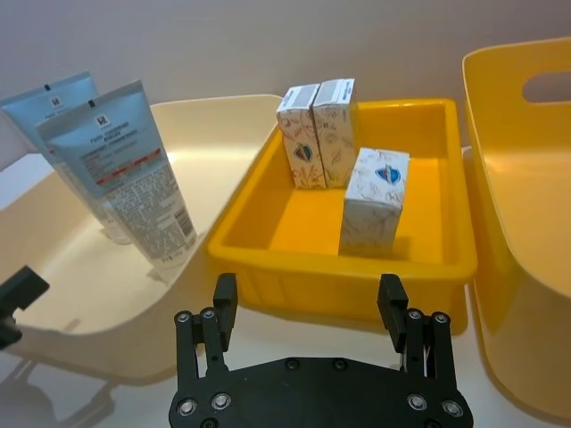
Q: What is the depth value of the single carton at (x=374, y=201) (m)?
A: Approximately 0.212 m
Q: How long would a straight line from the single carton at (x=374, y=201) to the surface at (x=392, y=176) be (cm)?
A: Approximately 2.9 cm
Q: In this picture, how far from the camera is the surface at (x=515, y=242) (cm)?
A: Approximately 30.1 cm
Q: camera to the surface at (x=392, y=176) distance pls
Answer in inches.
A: Approximately 9.0 in
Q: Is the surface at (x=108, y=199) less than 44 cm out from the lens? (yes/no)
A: Yes
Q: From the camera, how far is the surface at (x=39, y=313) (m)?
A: Approximately 0.342 m
